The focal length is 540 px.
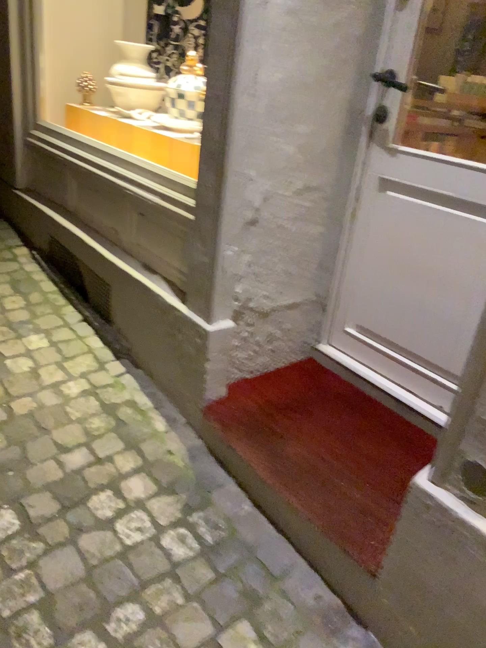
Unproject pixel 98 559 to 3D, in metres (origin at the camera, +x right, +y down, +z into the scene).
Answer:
(-0.35, 0.60, 1.33)

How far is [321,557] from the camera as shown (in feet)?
4.44

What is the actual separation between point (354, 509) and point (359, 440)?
28 cm

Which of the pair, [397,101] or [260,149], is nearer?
[260,149]

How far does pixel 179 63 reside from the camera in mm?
2854

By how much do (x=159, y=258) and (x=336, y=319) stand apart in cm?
68

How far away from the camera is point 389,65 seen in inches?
64.0

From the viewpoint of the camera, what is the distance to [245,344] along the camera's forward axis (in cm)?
180

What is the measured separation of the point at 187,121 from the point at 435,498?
1573 millimetres

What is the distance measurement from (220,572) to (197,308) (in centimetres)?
74

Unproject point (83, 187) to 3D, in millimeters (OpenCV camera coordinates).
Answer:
(-690, -564, 2346)

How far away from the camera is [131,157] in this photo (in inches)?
80.7

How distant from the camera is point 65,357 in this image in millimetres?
1982

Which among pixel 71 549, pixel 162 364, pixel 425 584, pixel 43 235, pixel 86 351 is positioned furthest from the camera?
pixel 43 235

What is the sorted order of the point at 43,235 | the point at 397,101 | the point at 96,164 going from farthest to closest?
the point at 43,235 > the point at 96,164 > the point at 397,101

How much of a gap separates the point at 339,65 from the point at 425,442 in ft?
3.76

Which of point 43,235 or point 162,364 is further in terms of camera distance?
point 43,235

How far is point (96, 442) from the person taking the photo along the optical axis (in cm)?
166

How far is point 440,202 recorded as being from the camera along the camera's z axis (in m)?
1.59

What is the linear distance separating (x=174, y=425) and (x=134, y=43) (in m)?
2.16

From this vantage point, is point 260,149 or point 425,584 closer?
point 425,584

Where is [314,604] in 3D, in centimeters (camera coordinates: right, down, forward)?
(17, 70, 131)

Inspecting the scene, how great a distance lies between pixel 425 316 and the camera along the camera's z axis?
1.68 meters
